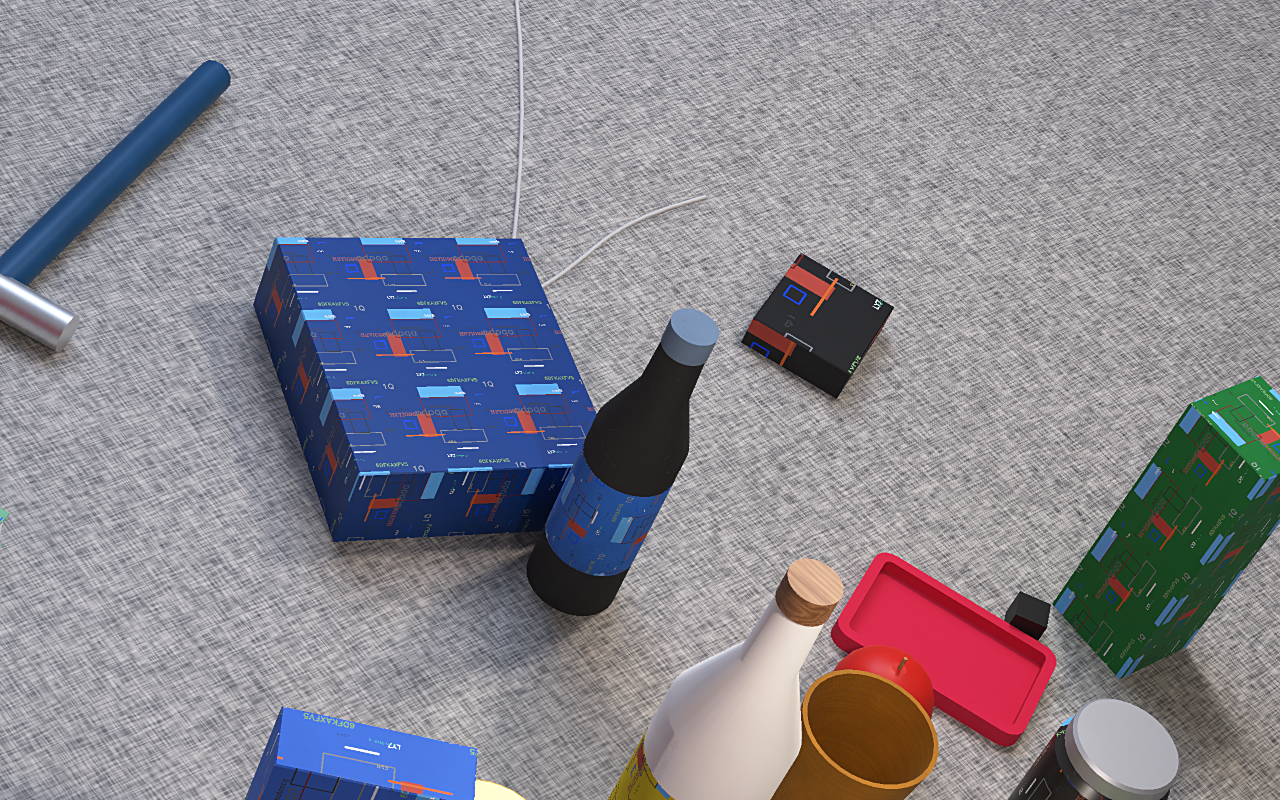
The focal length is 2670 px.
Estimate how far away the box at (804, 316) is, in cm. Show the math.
Physical size ≈ 8.0 cm
Edges: (769, 296), (865, 352)
Apparent size = sqrt((865 - 769)^2 + (352 - 296)^2) = 111 px
Depth = focal length * physical size / apparent size = 2670 * 8.0 / 111 = 192.4 cm
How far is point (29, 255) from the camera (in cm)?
169.8
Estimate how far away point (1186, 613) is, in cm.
178.1
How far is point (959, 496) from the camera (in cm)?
187.5
